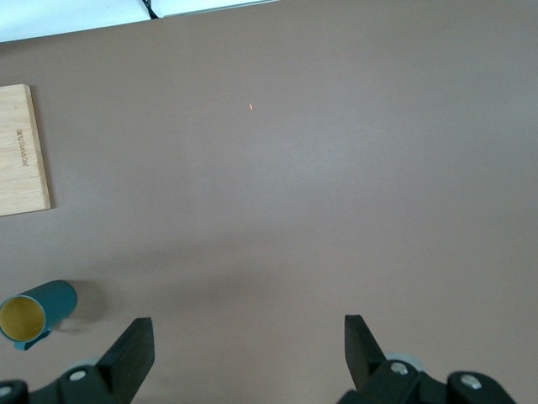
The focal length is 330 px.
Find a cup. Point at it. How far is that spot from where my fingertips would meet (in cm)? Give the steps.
Where the fingertips would meet: pixel (249, 321), depth ≈ 16.4 cm
Cup: pixel (30, 313), depth ≈ 59.7 cm
Ahead = object depth - fingertip depth = 59.7 - 16.4 = 43.3 cm
Right of the fingertips ≈ -43.4 cm
Down from the fingertips ≈ 14.4 cm
Distance = √(ahead² + right² + down²) = √(43.3² + (-43.4)² + 14.4²) = 63.0 cm
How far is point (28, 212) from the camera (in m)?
0.63
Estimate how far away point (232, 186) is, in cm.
62.8
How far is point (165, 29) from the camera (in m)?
0.62
